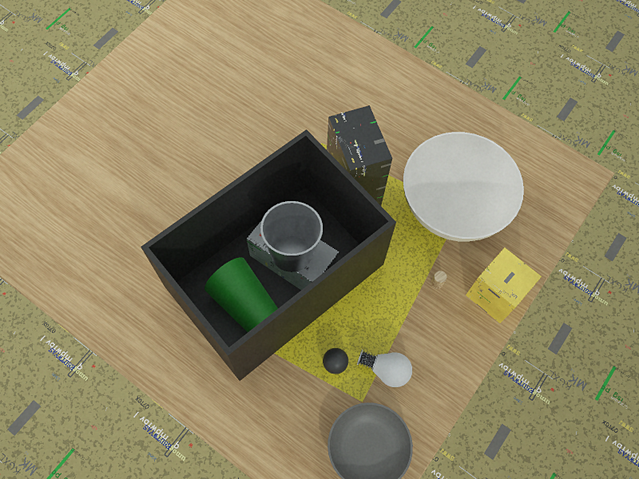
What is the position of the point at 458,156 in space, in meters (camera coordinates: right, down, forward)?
(0.241, -0.143, 1.151)

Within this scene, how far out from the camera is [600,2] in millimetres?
2479

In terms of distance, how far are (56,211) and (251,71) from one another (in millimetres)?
434

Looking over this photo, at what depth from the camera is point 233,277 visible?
1.007m

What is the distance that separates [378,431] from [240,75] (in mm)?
687

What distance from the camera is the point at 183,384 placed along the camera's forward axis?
3.352 ft

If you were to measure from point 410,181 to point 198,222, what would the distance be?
0.367 metres

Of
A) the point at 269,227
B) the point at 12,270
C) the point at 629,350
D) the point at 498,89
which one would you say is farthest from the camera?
the point at 498,89

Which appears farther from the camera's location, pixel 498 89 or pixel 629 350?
pixel 498 89

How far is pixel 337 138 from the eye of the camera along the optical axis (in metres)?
0.990

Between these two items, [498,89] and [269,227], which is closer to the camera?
[269,227]

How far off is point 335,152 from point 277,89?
0.274 m

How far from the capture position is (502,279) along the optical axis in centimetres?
100.6

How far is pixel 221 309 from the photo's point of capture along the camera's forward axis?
1.066 metres

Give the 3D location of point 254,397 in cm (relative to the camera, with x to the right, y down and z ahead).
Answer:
(-9.9, 24.2, 101.6)

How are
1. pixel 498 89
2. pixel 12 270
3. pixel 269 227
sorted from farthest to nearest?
pixel 498 89 → pixel 12 270 → pixel 269 227

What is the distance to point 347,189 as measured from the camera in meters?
1.003

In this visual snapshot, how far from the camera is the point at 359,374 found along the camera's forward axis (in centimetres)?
103.3

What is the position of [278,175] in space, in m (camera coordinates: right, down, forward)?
(-0.064, -0.100, 1.041)

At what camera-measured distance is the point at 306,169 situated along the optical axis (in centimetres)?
109.6

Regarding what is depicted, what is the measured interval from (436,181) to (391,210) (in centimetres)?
9.6

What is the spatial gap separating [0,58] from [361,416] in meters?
1.991
